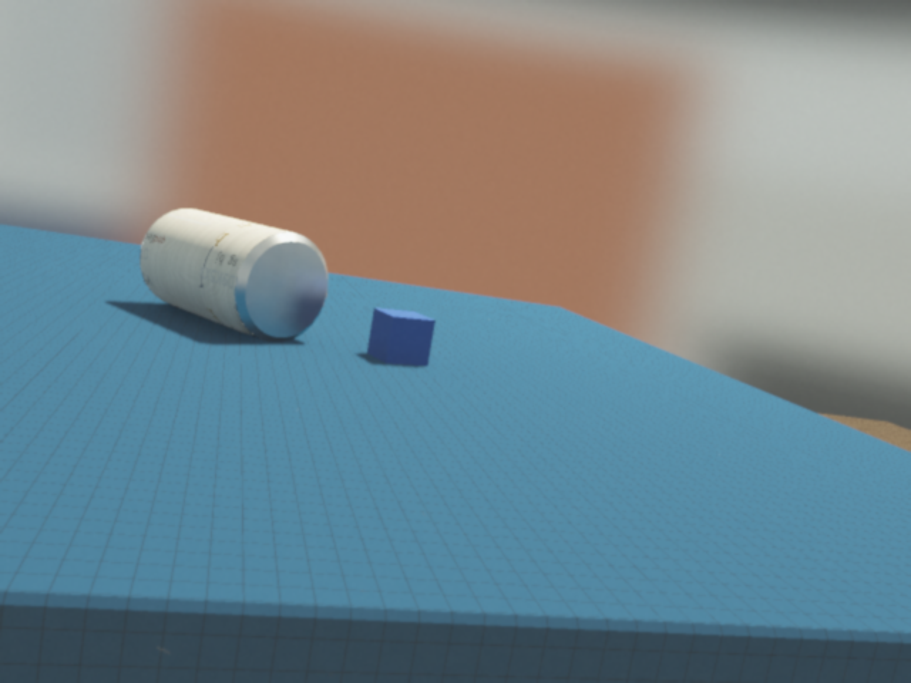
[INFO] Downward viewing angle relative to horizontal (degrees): 8
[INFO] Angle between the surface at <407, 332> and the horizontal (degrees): 90
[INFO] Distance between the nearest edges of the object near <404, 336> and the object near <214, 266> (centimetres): 3.0
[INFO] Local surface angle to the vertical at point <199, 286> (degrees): 14
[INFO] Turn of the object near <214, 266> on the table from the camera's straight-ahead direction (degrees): 48
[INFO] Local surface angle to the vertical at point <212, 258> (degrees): 19
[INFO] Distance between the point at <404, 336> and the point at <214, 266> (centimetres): 11.8
